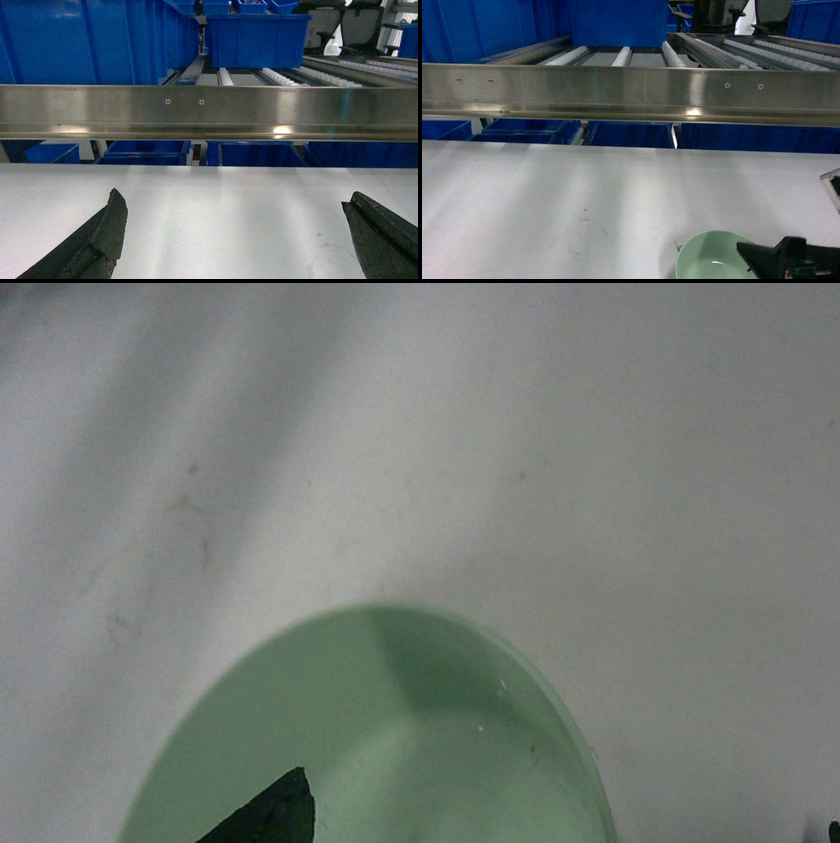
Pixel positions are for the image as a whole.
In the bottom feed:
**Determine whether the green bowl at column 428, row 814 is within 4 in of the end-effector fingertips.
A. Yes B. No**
A

